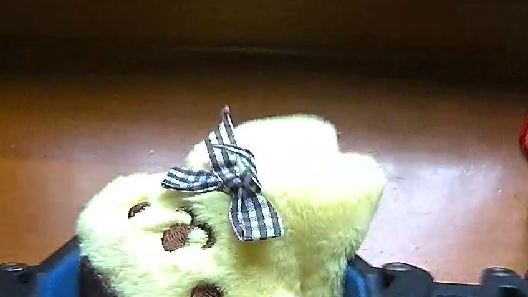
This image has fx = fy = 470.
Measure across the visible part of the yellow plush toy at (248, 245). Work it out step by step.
True size ≈ 7.7 cm
Edge pixels: (75, 228), (353, 256)
Size in the image = √((353 - 75)² + (256 - 228)²) = 279 px
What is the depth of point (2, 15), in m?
0.255
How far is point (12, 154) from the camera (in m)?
0.208
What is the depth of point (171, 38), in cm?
26.1
